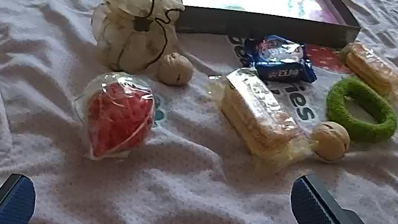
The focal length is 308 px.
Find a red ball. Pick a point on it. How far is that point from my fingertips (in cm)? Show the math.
Where the fingertips would meet: at (165, 167), depth ≈ 13.1 cm
Red ball: at (119, 116), depth ≈ 19.6 cm
Ahead = object depth − fingertip depth = 19.6 − 13.1 = 6.5 cm
Right of the fingertips ≈ -3.0 cm
Down from the fingertips ≈ -1.7 cm
Distance = √(ahead² + right² + down²) = √(6.5² + (-3.0)² + (-1.7)²) = 7.4 cm
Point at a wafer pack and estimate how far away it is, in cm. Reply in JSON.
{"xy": [258, 118], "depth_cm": 22.4}
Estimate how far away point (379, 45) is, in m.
0.375
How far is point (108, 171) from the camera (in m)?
0.209
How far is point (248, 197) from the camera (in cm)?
20.0
